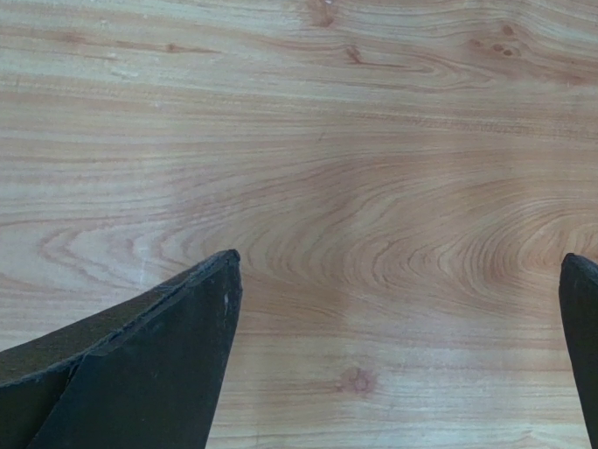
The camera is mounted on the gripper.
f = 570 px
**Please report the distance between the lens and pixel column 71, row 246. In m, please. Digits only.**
0.236

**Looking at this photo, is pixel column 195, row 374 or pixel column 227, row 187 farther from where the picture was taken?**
pixel column 227, row 187

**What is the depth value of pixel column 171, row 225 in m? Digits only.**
0.240

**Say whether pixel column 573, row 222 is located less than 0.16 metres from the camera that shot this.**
no

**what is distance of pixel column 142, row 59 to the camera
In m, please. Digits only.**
0.242

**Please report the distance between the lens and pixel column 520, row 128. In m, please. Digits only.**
0.257

